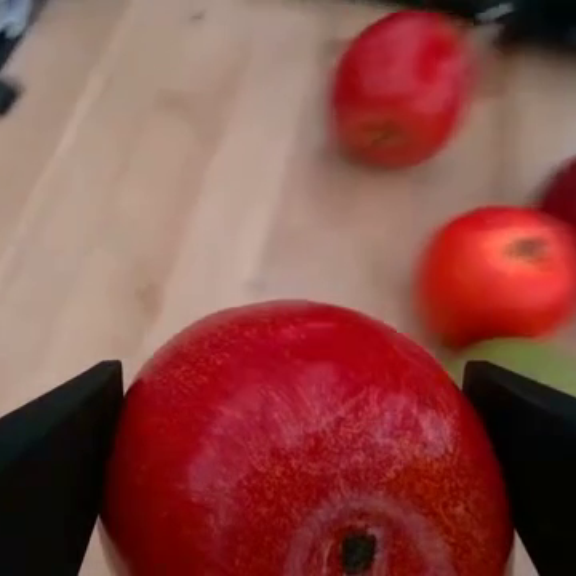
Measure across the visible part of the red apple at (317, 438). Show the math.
Physical size ≈ 6.3 cm
Endpoints: (116, 438), (488, 438)
Apparent size = 488 - 116 = 372 px
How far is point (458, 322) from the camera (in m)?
0.241
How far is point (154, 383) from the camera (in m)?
0.088
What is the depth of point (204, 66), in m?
0.343
